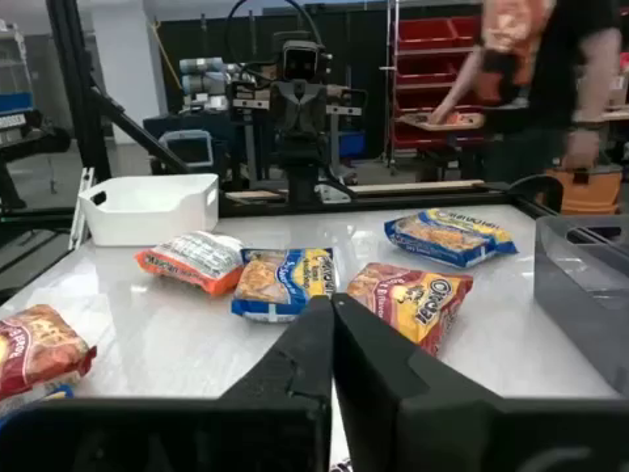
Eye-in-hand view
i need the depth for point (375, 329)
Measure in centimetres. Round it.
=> 8 centimetres
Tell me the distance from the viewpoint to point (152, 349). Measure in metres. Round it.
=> 0.39 metres
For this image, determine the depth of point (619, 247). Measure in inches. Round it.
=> 17 inches
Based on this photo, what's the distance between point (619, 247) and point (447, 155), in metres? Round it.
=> 2.75 metres
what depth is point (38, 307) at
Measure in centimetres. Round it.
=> 39 centimetres
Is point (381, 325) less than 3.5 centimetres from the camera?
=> No
